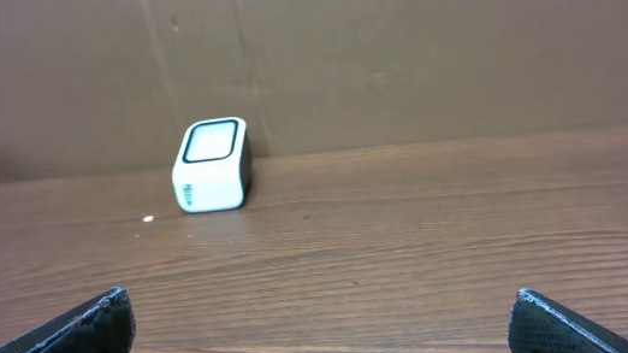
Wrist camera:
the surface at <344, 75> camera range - 0.588m
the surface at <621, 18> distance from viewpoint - 0.510m
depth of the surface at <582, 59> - 0.539m
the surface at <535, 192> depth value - 0.447m
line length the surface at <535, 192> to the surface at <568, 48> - 0.237m
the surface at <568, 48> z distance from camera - 0.534m
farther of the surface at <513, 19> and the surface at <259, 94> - the surface at <259, 94>
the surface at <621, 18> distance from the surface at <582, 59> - 0.065m
